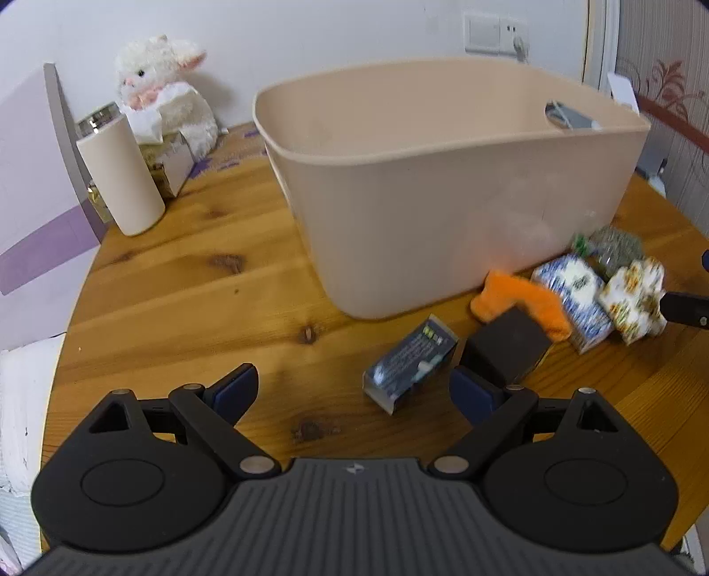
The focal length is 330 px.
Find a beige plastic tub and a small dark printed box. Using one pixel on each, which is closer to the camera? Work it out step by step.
Beige plastic tub: at (422, 177), depth ~ 12.6 cm
Small dark printed box: at (426, 348), depth ~ 17.0 cm
Depths: 12.6 < 17.0
Closer: beige plastic tub
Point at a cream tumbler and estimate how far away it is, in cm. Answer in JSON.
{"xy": [109, 149], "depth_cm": 24.7}
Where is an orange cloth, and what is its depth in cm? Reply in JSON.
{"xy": [503, 290], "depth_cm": 17.8}
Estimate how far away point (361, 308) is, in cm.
19.5
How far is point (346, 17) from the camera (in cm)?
44.2
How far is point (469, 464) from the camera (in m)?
0.060
